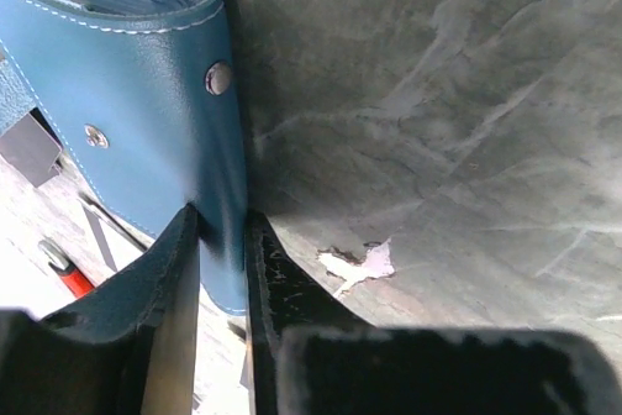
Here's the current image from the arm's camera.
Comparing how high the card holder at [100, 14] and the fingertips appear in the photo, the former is higher.
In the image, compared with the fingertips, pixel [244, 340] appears lower.
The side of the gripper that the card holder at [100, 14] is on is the left.
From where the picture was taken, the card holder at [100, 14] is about 10.0 cm away.
